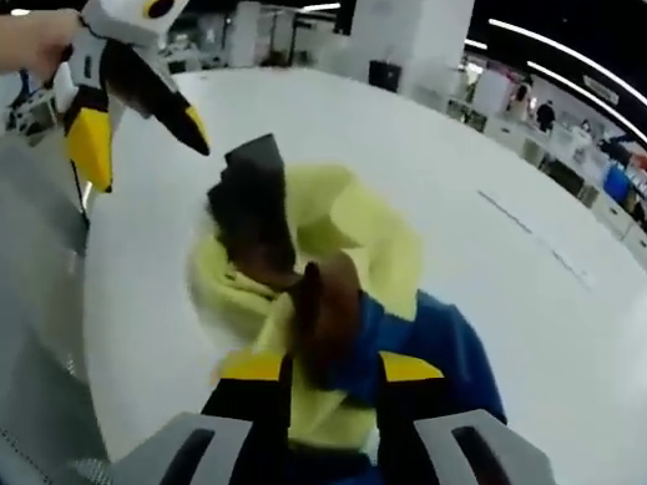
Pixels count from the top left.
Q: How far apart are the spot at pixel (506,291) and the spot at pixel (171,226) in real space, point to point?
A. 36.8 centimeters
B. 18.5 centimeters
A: A
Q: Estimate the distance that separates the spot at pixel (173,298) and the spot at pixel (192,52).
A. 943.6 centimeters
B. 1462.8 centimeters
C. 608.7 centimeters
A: C
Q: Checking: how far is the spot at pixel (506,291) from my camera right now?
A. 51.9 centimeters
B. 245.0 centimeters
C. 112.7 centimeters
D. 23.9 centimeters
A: D
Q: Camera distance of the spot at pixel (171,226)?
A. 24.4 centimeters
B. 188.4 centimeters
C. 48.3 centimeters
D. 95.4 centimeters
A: A
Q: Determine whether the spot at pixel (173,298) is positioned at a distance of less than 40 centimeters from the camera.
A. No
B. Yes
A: B
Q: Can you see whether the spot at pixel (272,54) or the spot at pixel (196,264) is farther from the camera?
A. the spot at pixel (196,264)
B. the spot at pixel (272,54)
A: B
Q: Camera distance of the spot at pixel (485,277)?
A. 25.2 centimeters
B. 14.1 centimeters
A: A
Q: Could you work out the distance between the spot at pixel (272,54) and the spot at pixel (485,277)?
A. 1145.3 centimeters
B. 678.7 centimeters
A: B
